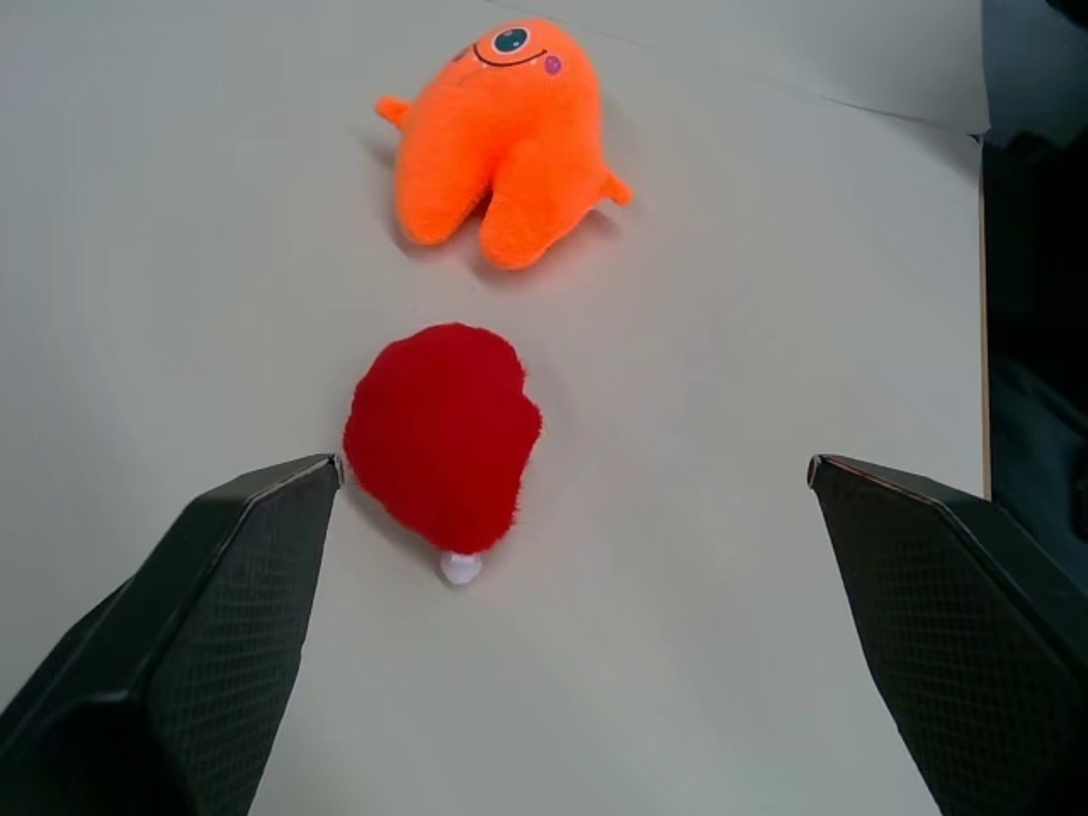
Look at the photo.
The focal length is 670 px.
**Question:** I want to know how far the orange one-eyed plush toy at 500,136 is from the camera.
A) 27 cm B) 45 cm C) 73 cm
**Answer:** A)

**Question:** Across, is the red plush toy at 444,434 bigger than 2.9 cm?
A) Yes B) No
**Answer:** A)

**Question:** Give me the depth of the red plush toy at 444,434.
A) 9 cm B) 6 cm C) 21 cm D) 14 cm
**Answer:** C)

